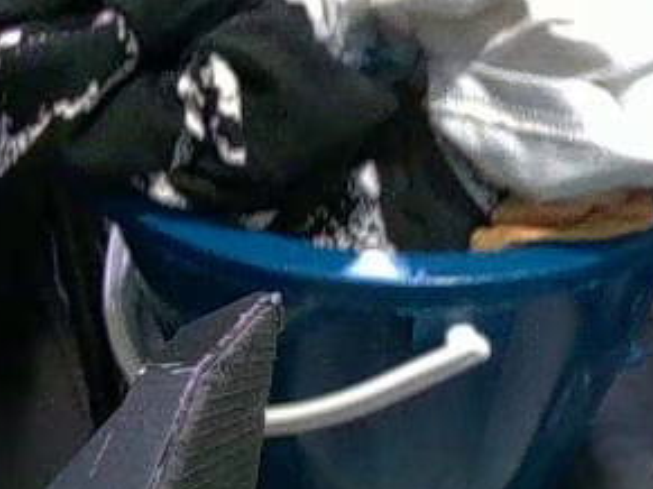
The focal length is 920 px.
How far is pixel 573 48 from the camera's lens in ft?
0.86

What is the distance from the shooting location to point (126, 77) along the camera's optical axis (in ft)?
0.96

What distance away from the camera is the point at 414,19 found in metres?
0.29

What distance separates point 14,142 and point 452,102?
5.33 inches

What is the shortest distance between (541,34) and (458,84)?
3.5cm

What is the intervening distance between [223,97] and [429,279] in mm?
83

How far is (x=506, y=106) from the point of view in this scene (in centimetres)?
28.2

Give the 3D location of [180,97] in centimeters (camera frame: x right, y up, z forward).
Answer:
(-4.4, 4.5, 28.4)

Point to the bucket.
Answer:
[431,429]

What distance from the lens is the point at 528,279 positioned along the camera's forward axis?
286 millimetres

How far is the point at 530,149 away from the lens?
0.910ft

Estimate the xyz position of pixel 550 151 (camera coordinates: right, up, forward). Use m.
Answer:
(0.069, 0.029, 0.275)

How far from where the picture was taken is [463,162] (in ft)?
0.99

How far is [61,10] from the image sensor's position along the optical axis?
300 millimetres

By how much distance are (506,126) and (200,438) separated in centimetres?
21.4
